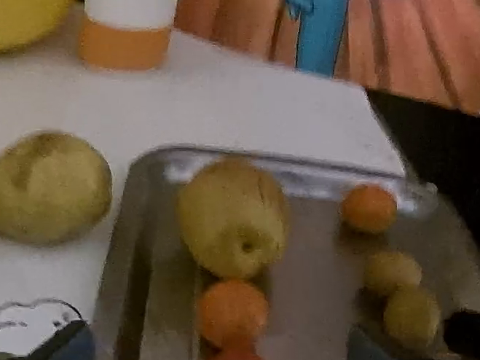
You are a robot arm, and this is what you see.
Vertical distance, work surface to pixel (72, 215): 1.0 inches.
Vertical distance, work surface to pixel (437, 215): 0.7 inches.
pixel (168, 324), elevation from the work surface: 0.0 inches.
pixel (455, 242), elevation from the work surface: 0.7 inches.
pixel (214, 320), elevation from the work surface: 0.7 inches.
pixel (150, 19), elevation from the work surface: 2.1 inches.
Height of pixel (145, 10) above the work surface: 2.4 inches.
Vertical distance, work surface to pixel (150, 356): 0.0 inches.
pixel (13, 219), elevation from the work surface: 0.8 inches.
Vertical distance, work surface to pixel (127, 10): 2.3 inches.
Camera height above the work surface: 6.8 inches.
